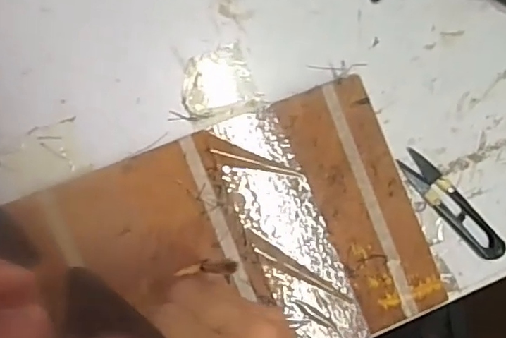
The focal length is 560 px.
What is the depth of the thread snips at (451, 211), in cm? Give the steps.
Edge pixels: (407, 151), (503, 255)
True span ≈ 10.5 cm
Span in pixels = √((503 − 407)² + (255 − 151)²) = 142 px
Depth = focal length × true span ÷ span in pixels = 560 × 10.5 ÷ 142 = 41.4 cm
